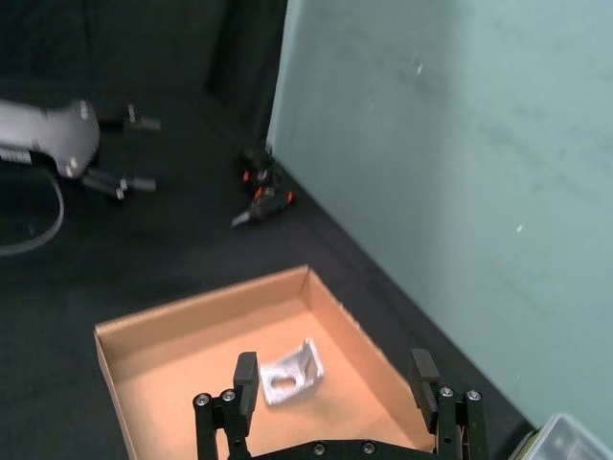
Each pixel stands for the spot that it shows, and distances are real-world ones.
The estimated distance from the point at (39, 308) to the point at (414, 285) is 669 millimetres.
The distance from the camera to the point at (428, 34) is 681 millimetres.
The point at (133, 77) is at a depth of 802 millimetres.
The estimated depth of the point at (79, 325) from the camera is 317 millimetres.
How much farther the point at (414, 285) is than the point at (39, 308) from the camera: 486 millimetres.
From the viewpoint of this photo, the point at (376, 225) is 867 millimetres away.
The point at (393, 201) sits 813 millimetres from the camera.
